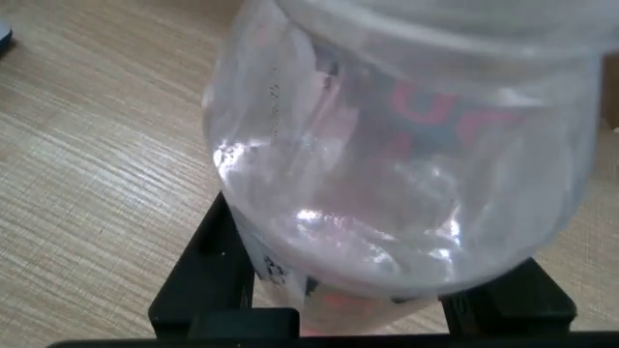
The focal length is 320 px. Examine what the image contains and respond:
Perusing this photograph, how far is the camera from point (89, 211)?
0.605 feet

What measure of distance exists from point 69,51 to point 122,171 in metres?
0.111

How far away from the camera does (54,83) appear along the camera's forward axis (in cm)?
21.7

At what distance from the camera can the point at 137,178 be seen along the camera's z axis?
0.646ft

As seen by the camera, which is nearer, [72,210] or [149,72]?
[72,210]

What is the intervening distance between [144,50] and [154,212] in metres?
0.130

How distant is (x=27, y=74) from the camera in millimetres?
217

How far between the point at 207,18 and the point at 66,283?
0.214 metres

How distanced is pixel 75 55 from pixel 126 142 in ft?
0.284

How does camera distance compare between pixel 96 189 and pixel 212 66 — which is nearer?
pixel 96 189

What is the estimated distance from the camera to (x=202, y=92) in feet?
0.753

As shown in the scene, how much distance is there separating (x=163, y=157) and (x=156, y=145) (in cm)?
1.1

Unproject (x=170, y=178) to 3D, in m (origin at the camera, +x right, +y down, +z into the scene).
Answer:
(-0.087, 0.004, 0.199)

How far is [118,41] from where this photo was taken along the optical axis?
0.239 meters

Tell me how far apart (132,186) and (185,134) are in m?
0.047

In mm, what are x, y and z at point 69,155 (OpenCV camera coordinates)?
(-151, -10, 197)

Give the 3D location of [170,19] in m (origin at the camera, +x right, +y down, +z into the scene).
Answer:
(-0.112, -0.123, 0.254)

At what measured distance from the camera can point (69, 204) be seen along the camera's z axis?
0.185 metres

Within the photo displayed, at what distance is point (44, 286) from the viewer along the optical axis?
165mm

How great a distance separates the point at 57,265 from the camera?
0.560 feet
